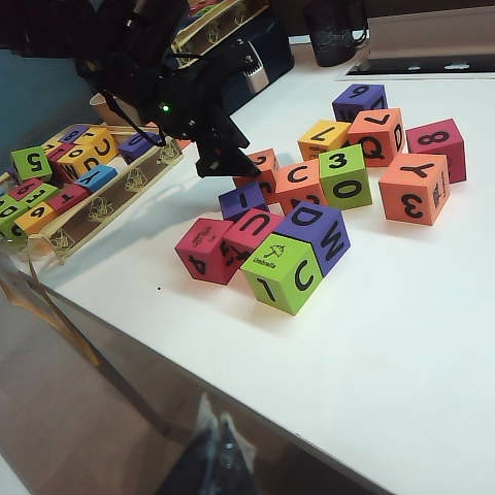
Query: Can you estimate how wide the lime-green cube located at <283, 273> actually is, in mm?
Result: Close to 68 mm.
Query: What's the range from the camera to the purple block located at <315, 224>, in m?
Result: The camera is 0.457 m from the purple block located at <315, 224>.
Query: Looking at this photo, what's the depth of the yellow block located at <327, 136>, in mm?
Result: It's roughly 572 mm from the lens.
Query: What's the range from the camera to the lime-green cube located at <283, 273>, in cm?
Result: About 42.1 cm from the camera.
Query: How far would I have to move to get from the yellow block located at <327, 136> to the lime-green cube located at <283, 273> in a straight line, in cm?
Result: About 22.7 cm apart.
